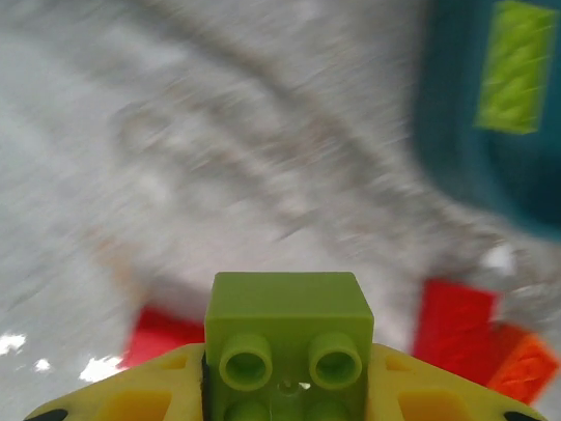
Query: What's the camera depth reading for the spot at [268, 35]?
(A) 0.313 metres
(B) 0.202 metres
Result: B
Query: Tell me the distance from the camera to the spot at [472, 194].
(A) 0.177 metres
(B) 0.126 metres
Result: A
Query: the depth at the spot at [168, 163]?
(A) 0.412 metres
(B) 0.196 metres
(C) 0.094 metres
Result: B
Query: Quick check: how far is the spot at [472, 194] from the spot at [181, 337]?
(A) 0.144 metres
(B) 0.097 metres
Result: A
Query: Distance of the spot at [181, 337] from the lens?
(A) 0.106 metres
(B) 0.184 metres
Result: B
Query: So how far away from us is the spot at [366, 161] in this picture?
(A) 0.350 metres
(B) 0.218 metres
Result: B
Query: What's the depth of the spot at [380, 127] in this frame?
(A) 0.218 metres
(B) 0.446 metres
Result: A
